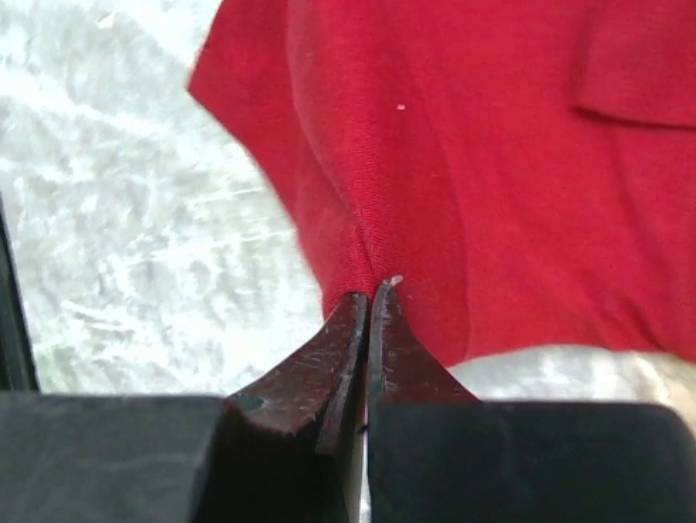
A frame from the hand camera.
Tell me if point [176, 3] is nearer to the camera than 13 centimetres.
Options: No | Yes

No

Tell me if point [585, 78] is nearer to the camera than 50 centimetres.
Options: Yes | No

Yes

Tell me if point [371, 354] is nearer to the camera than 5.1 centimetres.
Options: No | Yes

No

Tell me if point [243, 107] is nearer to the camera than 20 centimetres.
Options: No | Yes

No

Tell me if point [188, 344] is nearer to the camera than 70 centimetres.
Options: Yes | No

Yes

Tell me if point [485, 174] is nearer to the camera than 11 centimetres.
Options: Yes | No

No

